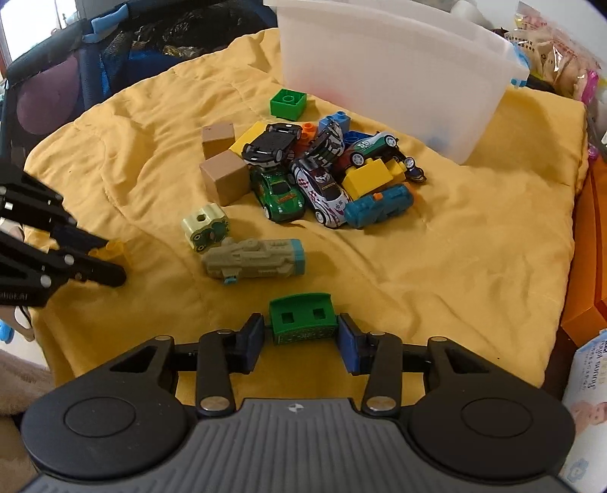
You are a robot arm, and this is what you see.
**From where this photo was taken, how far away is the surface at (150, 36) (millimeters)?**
819 millimeters

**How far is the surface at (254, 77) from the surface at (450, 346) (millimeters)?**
394 millimeters

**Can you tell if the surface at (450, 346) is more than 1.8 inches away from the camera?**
yes

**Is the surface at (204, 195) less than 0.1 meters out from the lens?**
no

